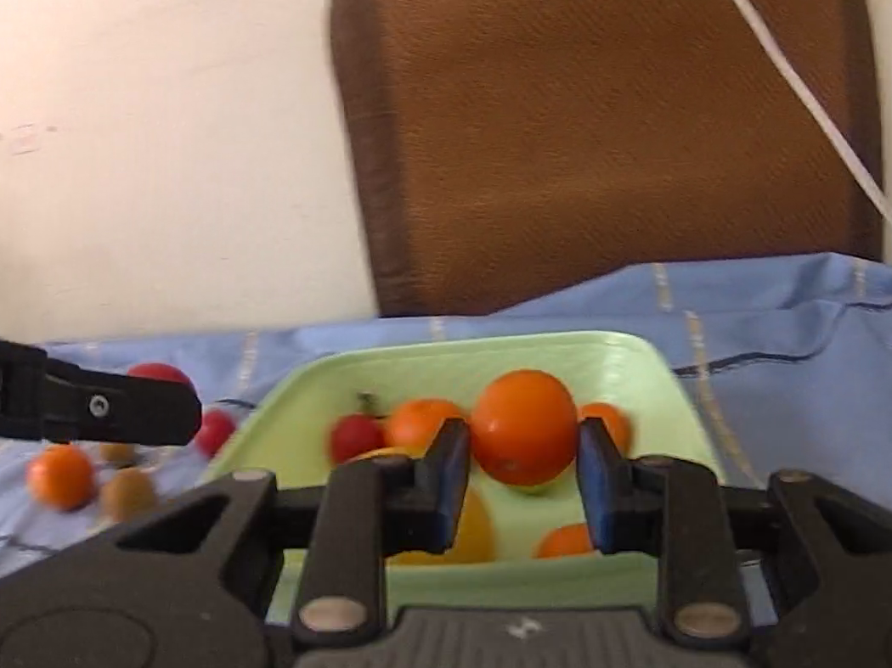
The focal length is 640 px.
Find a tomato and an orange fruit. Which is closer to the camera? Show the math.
Tomato: at (409, 429), depth ≈ 27.6 cm
Orange fruit: at (522, 422), depth ≈ 13.4 cm
Depths: 13.4 < 27.6
Closer: orange fruit
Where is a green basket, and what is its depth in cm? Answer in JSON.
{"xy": [281, 437], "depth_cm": 25.9}
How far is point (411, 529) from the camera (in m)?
0.090
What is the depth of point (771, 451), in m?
0.266
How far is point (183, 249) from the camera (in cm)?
45.6
